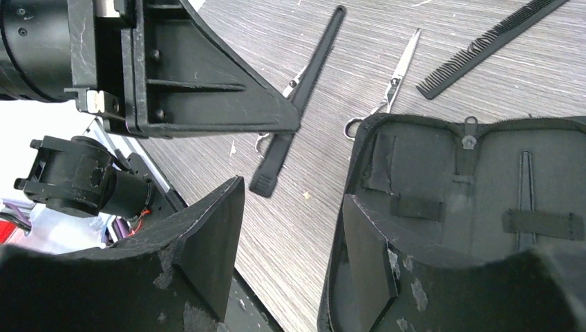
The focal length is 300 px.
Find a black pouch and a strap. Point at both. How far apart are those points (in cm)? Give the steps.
Black pouch: at (444, 233), depth ~ 24.4 cm
Strap: at (562, 226), depth ~ 20.2 cm
Gap across the image ~ 6.1 cm
Depth gap = 24.4 - 20.2 = 4.2 cm
Total distance = sqrt(gap across the image**2 + depth gap**2) = sqrt(6.1**2 + 4.2**2) = 7.4 cm
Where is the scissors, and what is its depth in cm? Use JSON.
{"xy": [405, 61], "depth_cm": 32.2}
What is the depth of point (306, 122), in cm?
36.1
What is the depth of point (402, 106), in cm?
30.9
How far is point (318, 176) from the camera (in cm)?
32.8
